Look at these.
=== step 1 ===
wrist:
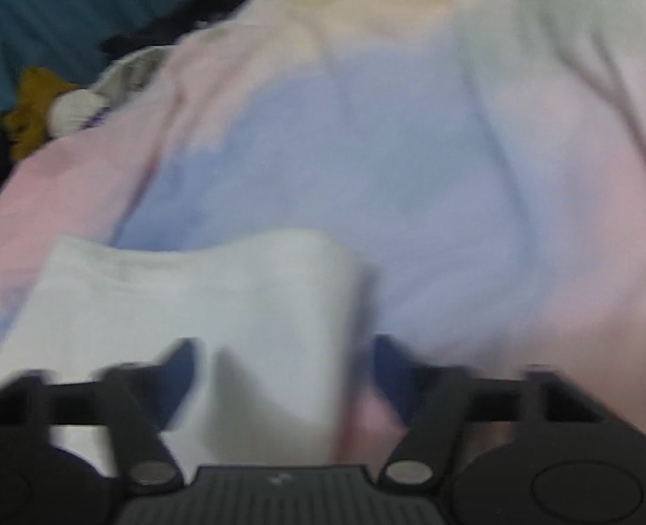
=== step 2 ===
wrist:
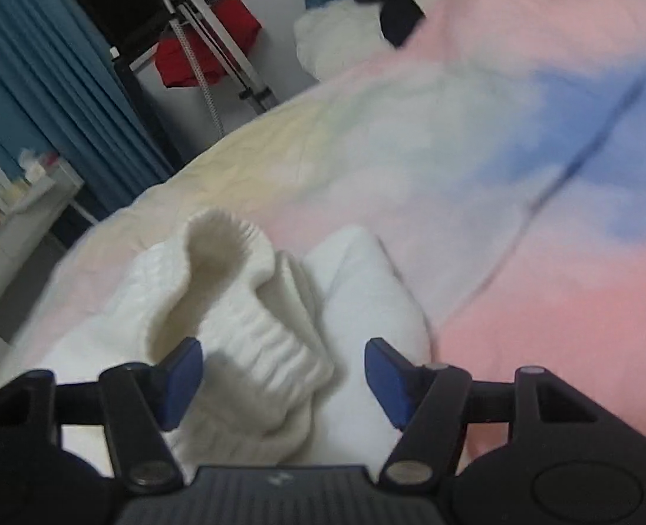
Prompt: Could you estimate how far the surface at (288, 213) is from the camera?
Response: I'd estimate 43.0cm.

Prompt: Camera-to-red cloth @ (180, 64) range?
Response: That's 137.4cm.

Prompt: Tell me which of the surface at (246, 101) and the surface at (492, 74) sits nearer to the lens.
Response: The surface at (492, 74) is nearer.

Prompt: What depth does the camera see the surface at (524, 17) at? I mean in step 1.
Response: 22.0cm from the camera.

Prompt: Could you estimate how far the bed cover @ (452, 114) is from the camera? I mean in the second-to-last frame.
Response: 22.5cm, roughly.

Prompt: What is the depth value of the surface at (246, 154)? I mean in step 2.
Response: Looks like 57.8cm.

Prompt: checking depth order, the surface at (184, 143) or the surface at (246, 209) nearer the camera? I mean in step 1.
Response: The surface at (246, 209) is in front.

